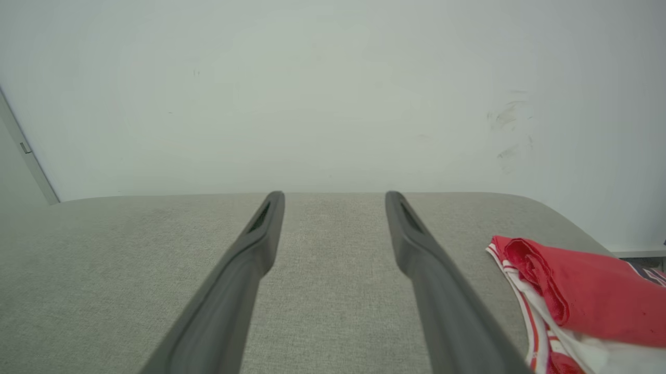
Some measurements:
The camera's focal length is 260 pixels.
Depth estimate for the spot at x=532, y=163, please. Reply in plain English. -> The depth of the spot at x=532, y=163 is 0.615 m.
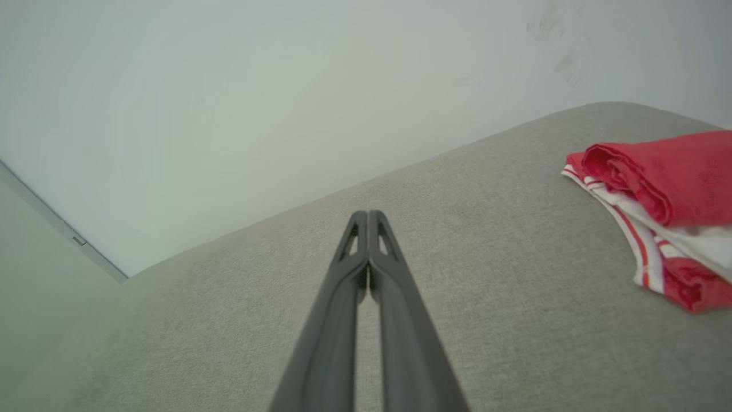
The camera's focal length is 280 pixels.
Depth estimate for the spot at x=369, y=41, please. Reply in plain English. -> The depth of the spot at x=369, y=41 is 0.553 m.
